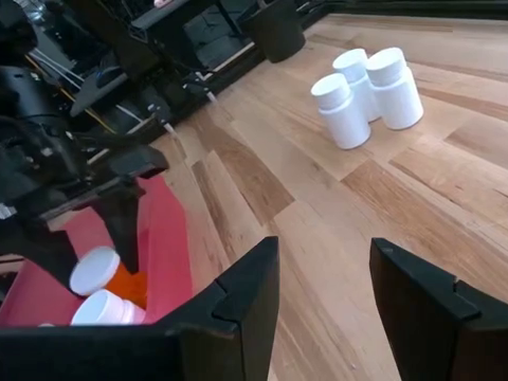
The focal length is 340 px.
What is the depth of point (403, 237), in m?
0.260
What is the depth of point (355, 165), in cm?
34.7
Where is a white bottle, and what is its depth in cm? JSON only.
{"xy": [391, 75], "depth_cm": 31.3}
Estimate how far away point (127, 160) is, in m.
0.286
